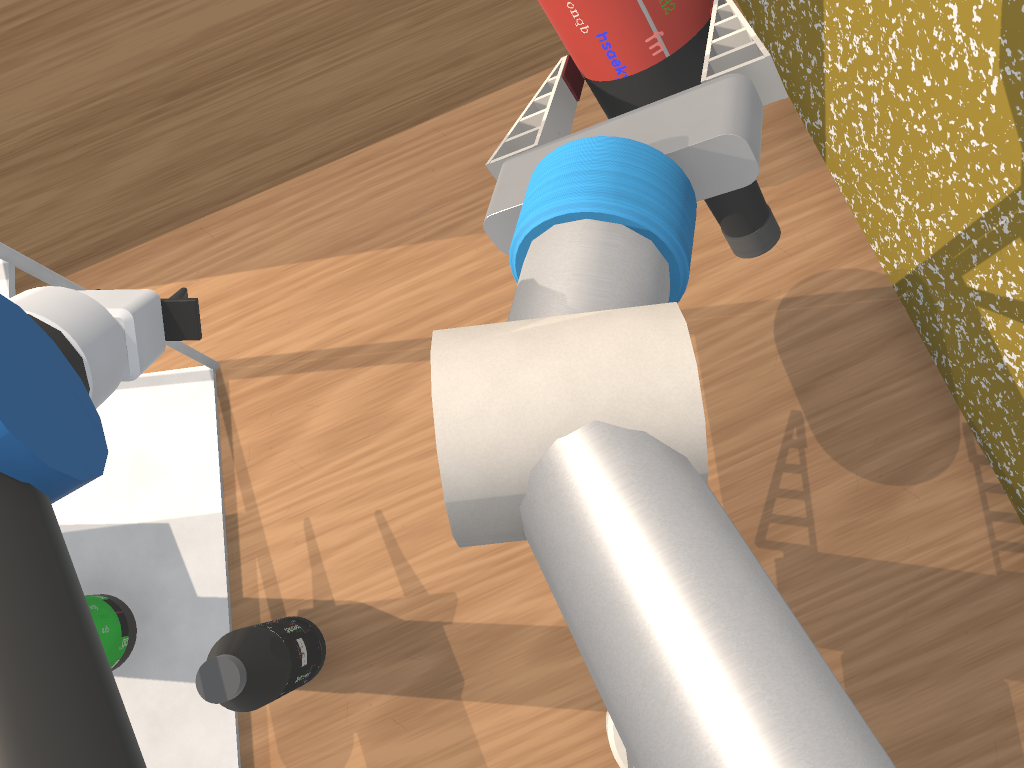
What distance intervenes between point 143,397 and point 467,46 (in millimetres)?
475

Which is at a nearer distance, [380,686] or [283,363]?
[380,686]

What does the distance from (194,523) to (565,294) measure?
583 millimetres

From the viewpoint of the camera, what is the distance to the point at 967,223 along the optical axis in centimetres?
64.8

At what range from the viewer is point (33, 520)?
26.8 cm

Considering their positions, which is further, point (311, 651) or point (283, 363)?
point (283, 363)

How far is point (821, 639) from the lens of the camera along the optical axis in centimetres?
74.4

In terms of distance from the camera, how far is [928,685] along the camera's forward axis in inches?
28.88

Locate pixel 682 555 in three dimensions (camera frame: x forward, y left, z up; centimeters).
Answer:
(23.4, -4.4, -4.5)

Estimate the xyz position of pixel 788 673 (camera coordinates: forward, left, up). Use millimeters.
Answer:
(213, -66, -69)

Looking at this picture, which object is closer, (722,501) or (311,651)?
(311,651)

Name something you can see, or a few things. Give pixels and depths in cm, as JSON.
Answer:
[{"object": "bottle", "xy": [261, 663], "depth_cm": 62.8}]

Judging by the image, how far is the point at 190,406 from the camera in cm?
80.1

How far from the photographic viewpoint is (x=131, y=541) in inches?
30.76

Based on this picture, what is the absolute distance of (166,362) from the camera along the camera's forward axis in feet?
2.674

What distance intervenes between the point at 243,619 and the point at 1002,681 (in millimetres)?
631

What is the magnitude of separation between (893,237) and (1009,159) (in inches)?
7.23

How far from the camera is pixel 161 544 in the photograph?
2.558ft
